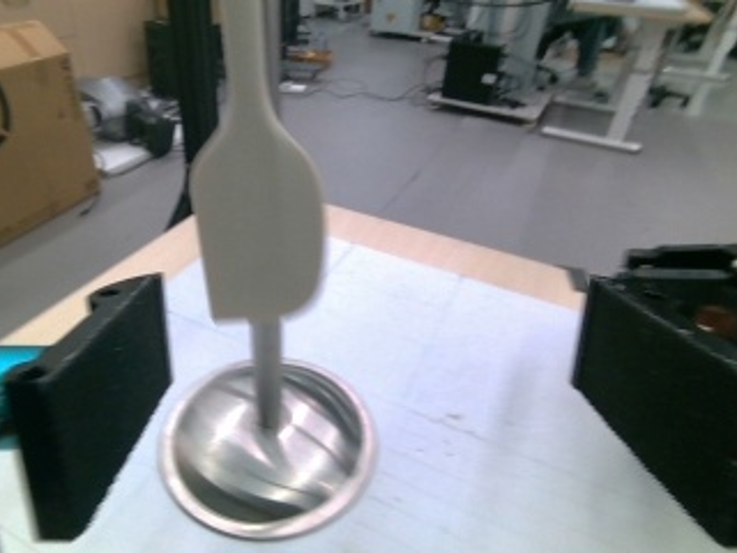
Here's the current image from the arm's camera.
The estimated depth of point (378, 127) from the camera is 2.9 meters.
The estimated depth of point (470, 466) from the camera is 0.4 meters.
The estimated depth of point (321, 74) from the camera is 3.8 meters.
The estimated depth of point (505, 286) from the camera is 0.6 meters.
